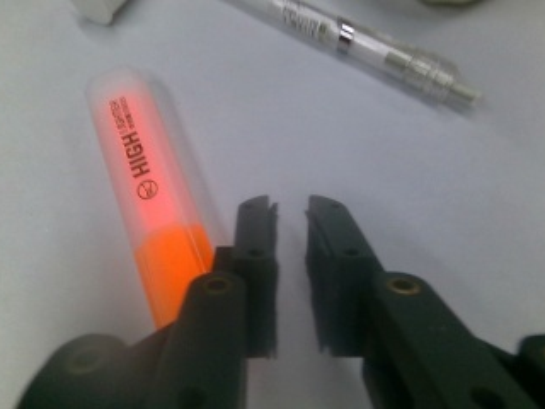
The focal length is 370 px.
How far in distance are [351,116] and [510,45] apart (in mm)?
72

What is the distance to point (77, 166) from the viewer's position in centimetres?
14.7

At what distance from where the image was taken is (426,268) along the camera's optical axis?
120mm

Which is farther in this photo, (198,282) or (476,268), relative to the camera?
(476,268)

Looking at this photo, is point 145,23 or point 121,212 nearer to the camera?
point 121,212

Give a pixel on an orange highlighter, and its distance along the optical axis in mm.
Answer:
(143,188), 124 mm

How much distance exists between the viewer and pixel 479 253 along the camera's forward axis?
0.121 meters

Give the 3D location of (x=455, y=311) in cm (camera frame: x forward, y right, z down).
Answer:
(11.4, 5.5, 3.2)

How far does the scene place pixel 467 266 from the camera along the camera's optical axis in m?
0.120

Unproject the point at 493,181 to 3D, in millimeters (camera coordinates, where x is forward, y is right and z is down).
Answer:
(130, 76, -8)

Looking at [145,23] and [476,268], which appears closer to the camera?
[476,268]

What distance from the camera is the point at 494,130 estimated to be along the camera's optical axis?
5.44 inches

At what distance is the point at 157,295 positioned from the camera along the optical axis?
0.112 meters

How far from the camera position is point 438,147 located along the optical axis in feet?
0.450

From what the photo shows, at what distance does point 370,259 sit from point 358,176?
6.5 cm

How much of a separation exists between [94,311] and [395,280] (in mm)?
101

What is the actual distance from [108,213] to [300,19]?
0.371 feet

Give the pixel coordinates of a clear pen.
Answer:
[356,43]

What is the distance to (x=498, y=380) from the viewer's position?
0.049 meters
